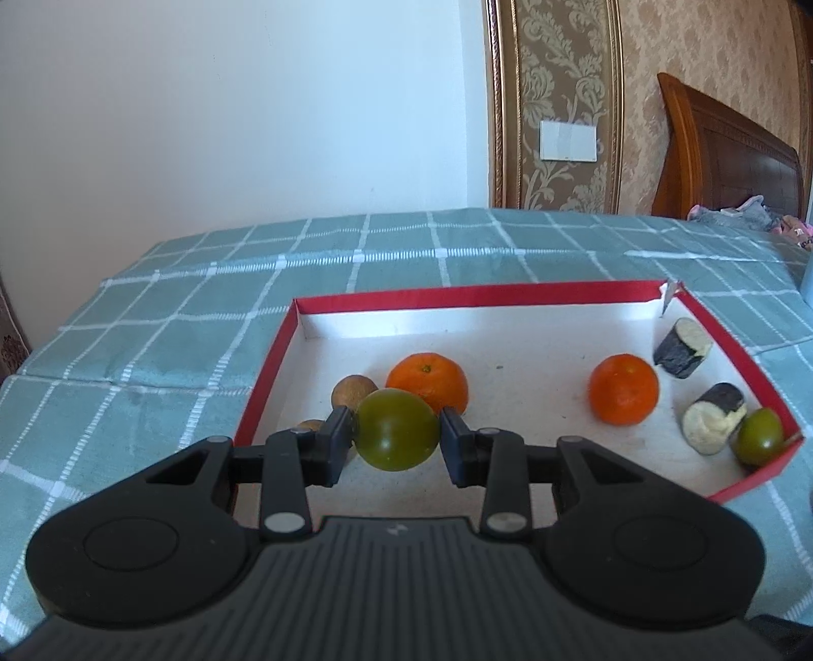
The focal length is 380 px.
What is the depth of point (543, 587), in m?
0.043
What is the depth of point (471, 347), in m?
0.262
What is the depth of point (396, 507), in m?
0.164
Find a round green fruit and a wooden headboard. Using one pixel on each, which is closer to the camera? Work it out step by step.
Round green fruit: pixel (399, 427), depth ≈ 13.4 cm
Wooden headboard: pixel (707, 173), depth ≈ 80.1 cm
Compare the depths: 13.4 < 80.1
Closer: round green fruit
